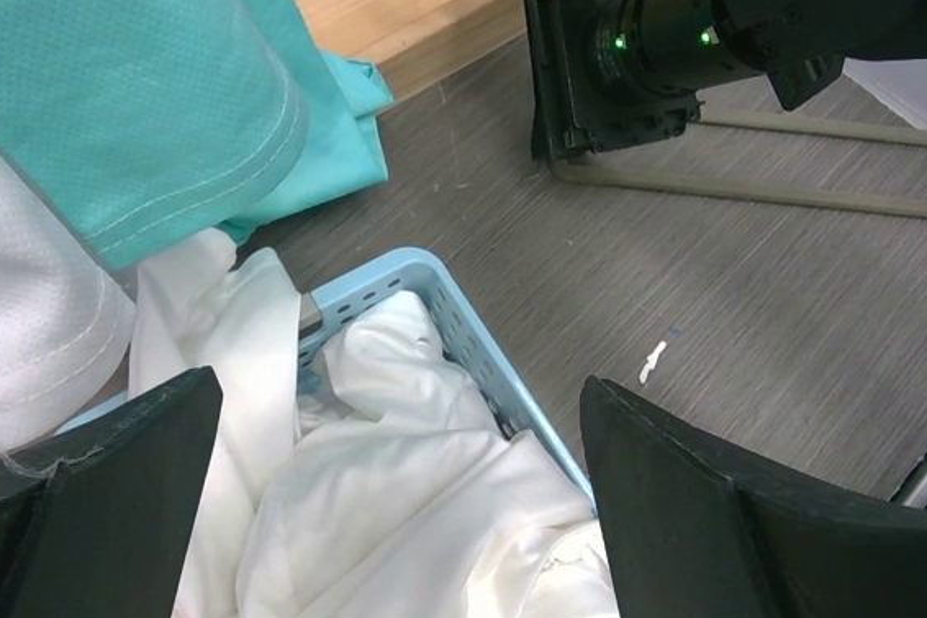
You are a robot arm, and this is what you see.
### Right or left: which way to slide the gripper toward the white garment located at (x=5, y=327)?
left

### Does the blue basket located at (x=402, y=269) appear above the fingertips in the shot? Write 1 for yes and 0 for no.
1

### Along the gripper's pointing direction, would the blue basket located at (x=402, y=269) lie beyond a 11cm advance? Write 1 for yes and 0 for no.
1

